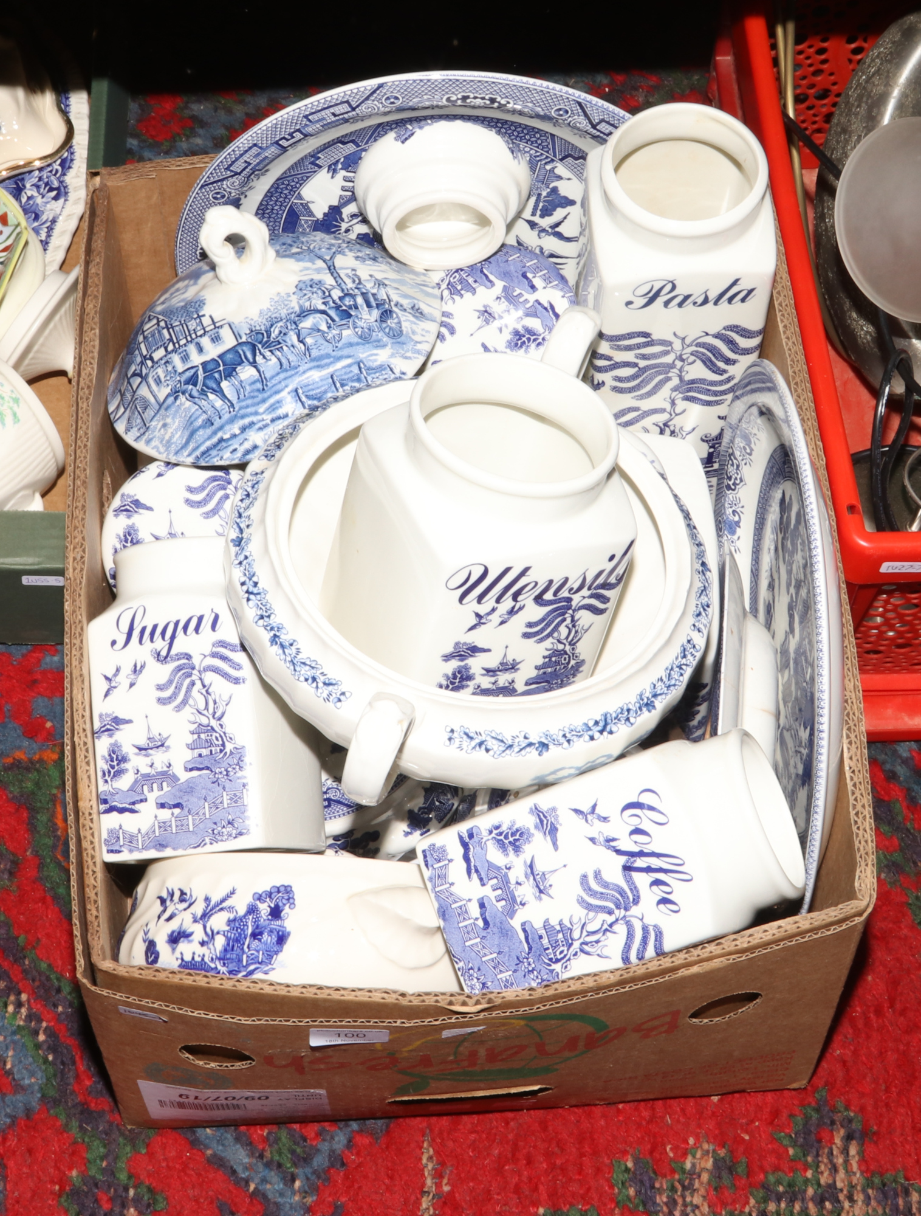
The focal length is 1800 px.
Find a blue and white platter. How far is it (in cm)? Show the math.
Location: (788, 592)
Edge pixels: (754, 363), (808, 903)
Size in pixels = sqrt((808 - 754)^2 + (903 - 363)^2) = 543 px
Real size: about 30.1 cm
Depth = focal length * real size / size in pixels = 1800 * 30.1 / 543 = 99.8 cm
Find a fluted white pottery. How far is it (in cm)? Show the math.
Location: (453, 718)
Edge pixels: (227, 562), (683, 689)
Size in pixels = sqrt((683 - 227)^2 + (689 - 562)^2) = 473 px
Real size: about 22.9 cm
Depth = focal length * real size / size in pixels = 1800 * 22.9 / 473 = 87.1 cm
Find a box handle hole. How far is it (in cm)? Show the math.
Location: (470, 1095)
Edge pixels: (387, 1102), (551, 1088)
Size in pixels = sqrt((551 - 387)^2 + (1102 - 1088)^2) = 165 px
Real size: about 9.2 cm
Depth = focal length * real size / size in pixels = 1800 * 9.2 / 165 = 100.4 cm
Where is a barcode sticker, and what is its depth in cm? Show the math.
Location: (232, 1103)
Edge pixels: (144, 1100), (329, 1110)
Size in pixels = sqrt((329 - 144)^2 + (1110 - 1100)^2) = 185 px
Real size: about 10.2 cm
Depth = focal length * real size / size in pixels = 1800 * 10.2 / 185 = 99.2 cm
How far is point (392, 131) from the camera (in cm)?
104.9
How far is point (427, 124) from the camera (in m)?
1.031
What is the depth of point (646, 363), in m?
1.045
